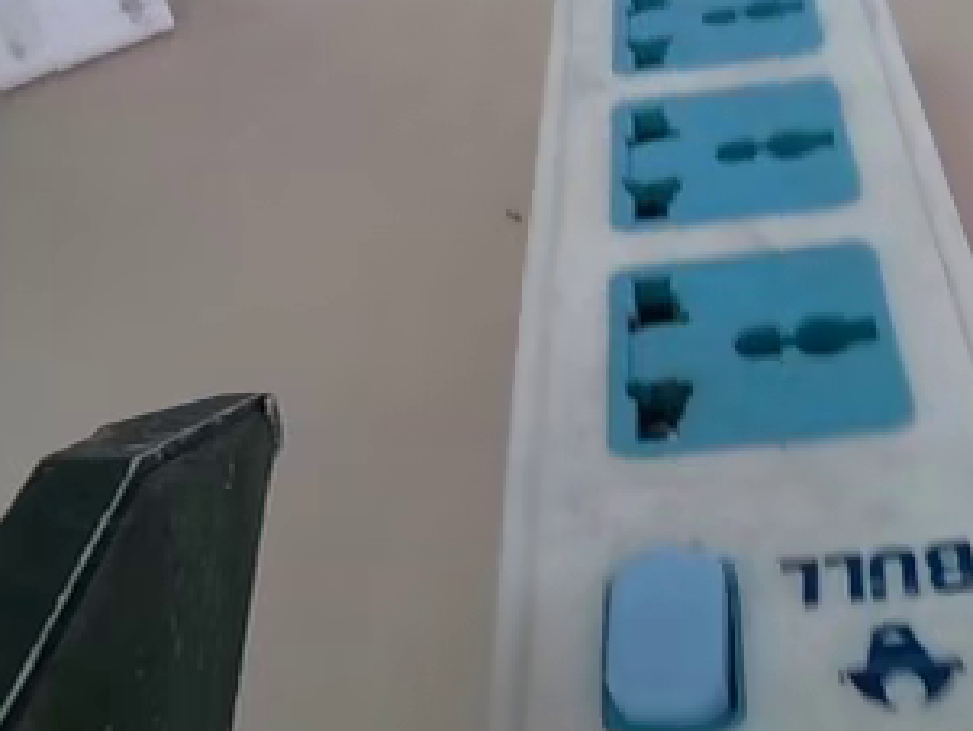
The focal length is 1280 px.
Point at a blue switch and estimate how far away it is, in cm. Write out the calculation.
Position in the image: (671, 613)
Edge pixels: (604, 644), (739, 644)
Size in pixels = 739 - 604 = 135 px
Physical size ≈ 1.3 cm
Depth = focal length * physical size / size in pixels = 1280 * 1.3 / 135 = 12.3 cm
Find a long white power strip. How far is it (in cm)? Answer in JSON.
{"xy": [813, 719], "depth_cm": 11.3}
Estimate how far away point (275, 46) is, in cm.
30.6
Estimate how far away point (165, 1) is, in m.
0.306
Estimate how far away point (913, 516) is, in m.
0.127
